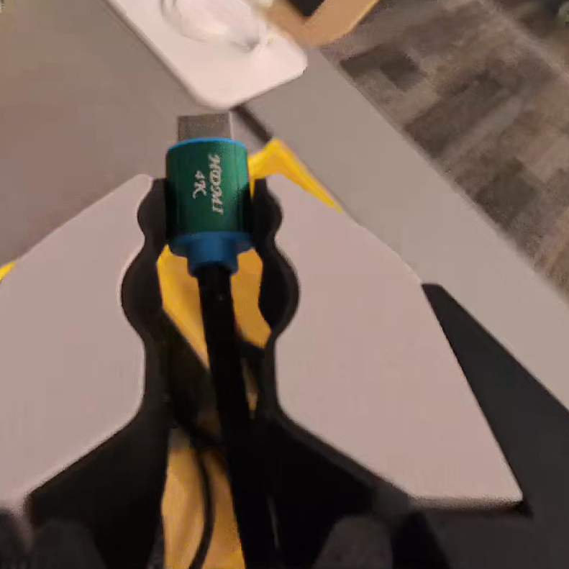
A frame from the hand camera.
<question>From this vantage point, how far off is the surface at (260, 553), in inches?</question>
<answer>4.3 inches, roughly.</answer>
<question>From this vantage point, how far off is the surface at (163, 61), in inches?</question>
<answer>21.4 inches, roughly.</answer>
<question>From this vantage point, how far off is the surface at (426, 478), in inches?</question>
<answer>2.8 inches, roughly.</answer>
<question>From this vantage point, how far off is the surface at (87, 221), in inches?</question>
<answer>4.2 inches, roughly.</answer>
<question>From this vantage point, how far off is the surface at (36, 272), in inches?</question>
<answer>3.7 inches, roughly.</answer>
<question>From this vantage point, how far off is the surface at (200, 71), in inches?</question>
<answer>21.8 inches, roughly.</answer>
